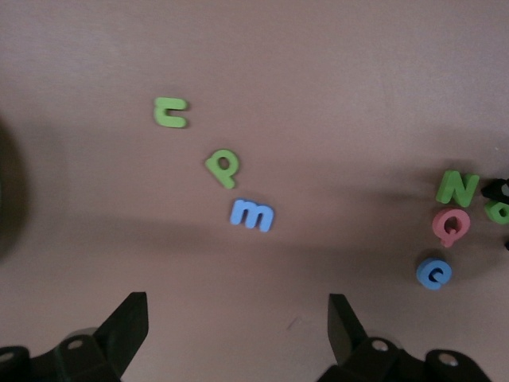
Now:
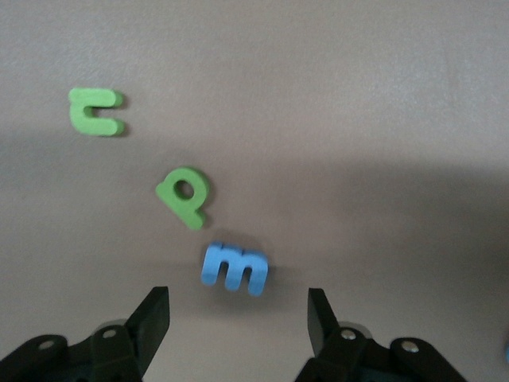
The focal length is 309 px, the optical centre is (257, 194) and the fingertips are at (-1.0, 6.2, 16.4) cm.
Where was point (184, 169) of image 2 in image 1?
[224, 150]
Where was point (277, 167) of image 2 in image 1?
[281, 152]
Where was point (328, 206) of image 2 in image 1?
[312, 177]
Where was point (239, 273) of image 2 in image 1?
[255, 217]
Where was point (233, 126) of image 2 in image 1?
[255, 125]
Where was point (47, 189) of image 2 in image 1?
[135, 160]
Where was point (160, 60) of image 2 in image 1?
[211, 81]
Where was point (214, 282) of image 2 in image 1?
[238, 222]
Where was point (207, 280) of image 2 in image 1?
[234, 221]
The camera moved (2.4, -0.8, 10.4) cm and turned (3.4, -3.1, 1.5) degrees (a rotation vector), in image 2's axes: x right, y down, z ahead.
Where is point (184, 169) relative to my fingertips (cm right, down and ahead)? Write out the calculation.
Same point in image 1: (224, 150)
Lens distortion: small
With the camera's turn undone = (224, 150) rotated by (-3.4, 3.1, -1.5) degrees = (240, 169)
Shift in x = 240 - 184 = 56 px
Pixels from centre = 240 - 257 = -17 px
Depth = (focal length · move right - pixels from centre · move ahead) / shift = (309 · 2.4 - (-17) · 10.4) / 56 = (741.6 - (-176.8)) / 56 = 918.4 / 56 = 16.4 cm
Right of the camera = (x - centre x) · depth / focal length = (184 - 257) · 16.4 / 309 = -3.9 cm
Down from the camera = (y - centre y) · depth / focal length = (169 - 194) · 16.4 / 309 = -1.3 cm
From the fingertips = (right, down, depth) - fingertips = (-3.9, -1.3, 16.4) - (-1.0, 6.2, 16.4) = (-2.9, -7.5, 0.0) cm
Would the fingertips close on that exact spot? no
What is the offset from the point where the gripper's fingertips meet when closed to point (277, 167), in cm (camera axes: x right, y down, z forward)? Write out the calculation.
Same point in image 1: (281, 152)
Lens distortion: small
With the camera's turn undone = (281, 152) rotated by (-3.4, 3.1, -1.5) degrees = (297, 170)
Shift in x = 297 - 277 = 20 px
Pixels from centre = 297 - 257 = 40 px
Depth = (focal length · move right - pixels from centre · move ahead) / shift = (309 · 2.4 - 40 · 10.4) / 20 = (741.6 - 416) / 20 = 325.6 / 20 = 16.3 cm
Right of the camera = (x - centre x) · depth / focal length = (277 - 257) · 16.3 / 309 = 1.1 cm
Down from the camera = (y - centre y) · depth / focal length = (167 - 194) · 16.3 / 309 = -1.4 cm
From the fingertips = (right, down, depth) - fingertips = (1.1, -1.4, 16.3) - (-1.0, 6.2, 16.4) = (2.1, -7.6, -0.1) cm
Would the fingertips close on that exact spot? no
